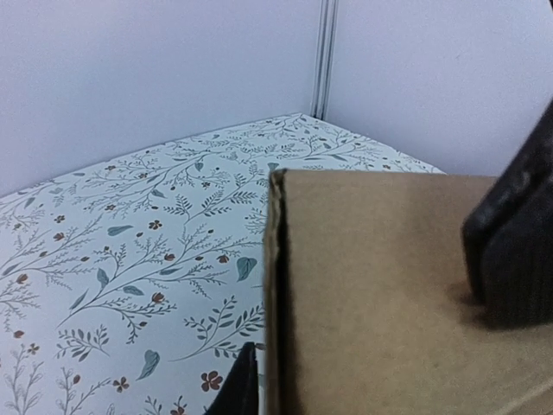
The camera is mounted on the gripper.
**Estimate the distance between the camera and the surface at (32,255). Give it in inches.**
10.2 in

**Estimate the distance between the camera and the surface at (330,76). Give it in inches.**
28.5 in

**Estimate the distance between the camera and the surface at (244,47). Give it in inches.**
21.8 in

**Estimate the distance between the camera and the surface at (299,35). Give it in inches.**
24.8 in

